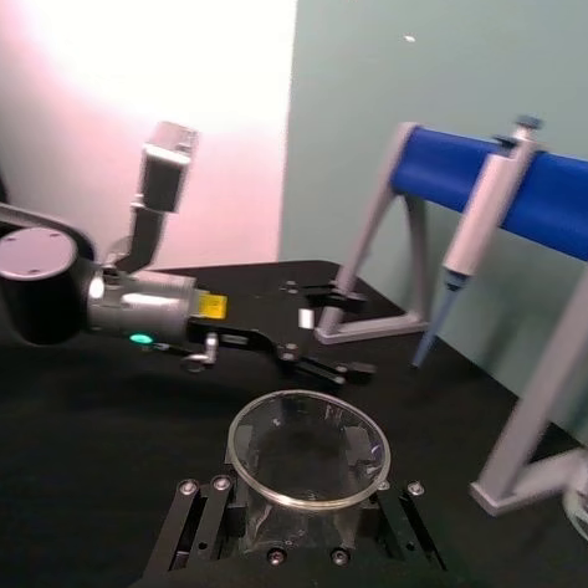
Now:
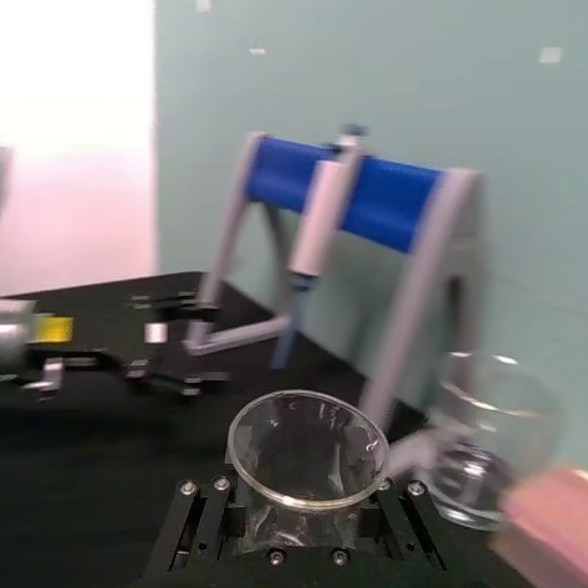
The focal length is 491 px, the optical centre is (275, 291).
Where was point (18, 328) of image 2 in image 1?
[183, 302]
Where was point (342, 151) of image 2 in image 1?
[515, 144]
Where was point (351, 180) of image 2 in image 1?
[518, 177]
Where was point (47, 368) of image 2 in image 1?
[208, 342]
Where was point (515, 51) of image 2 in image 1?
out of view
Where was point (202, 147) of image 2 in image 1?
[338, 137]
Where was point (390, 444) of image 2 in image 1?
[533, 460]
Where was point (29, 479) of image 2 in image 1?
[177, 442]
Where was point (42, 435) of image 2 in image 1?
[187, 404]
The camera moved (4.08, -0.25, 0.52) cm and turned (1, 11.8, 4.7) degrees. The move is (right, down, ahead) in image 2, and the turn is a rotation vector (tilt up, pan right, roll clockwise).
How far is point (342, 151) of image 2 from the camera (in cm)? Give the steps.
Same point in image 1: (515, 144)
Lens distortion: small
Without the rotation = (515, 144) rotated by (-1, -11.8, -4.7) degrees = (388, 150)
Shift in x = 388 - 342 = 46 px
Pixels from centre = 388 - 275 = 113 px
Depth = (focal length * move right - pixels from centre * move ahead) / shift = (491 * 4.08 - 113 * 0.52) / 46 = (2003.28 - 58.76) / 46 = 1944.52 / 46 = 42.3 cm
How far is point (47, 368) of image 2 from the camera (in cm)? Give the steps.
Same point in image 1: (208, 342)
Lens distortion: small
Without the rotation = (208, 342) rotated by (-1, -11.8, -4.7) degrees = (105, 363)
Shift in x = 105 - 47 = 58 px
Pixels from centre = 105 - 275 = -170 px
Depth = (focal length * move right - pixels from centre * move ahead) / shift = (491 * 4.08 - (-170) * 0.52) / 58 = (2003.28 - (-88.4)) / 58 = 2091.68 / 58 = 36.1 cm
